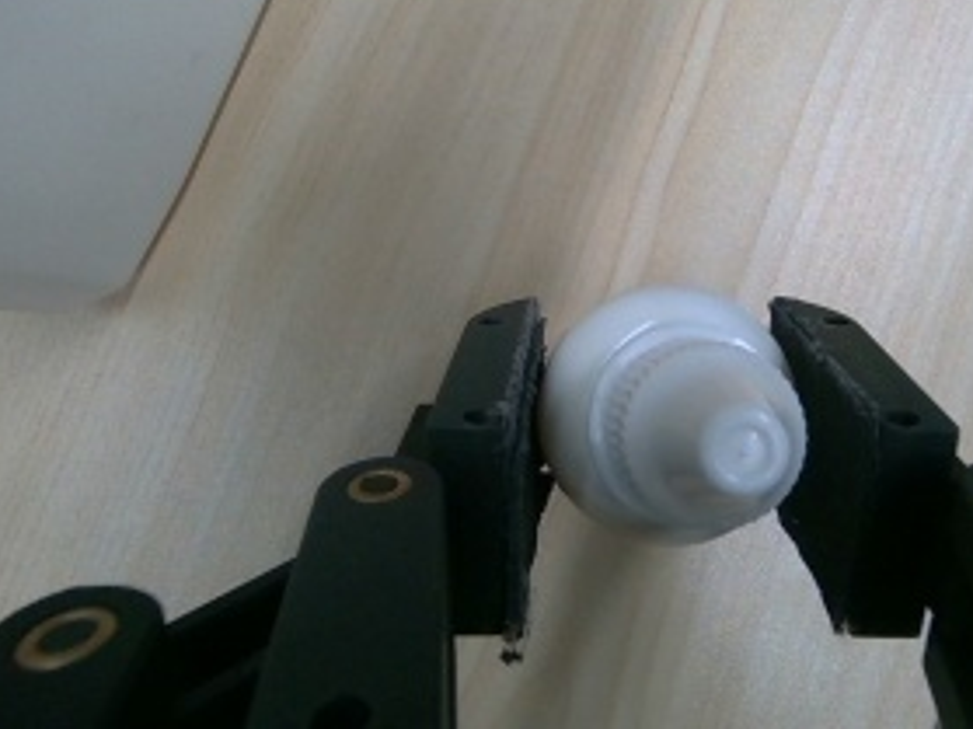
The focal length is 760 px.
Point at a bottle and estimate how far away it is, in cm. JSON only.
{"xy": [667, 409], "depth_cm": 7.8}
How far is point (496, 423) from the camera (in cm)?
7.5
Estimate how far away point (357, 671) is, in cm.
5.0
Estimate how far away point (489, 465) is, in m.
0.07
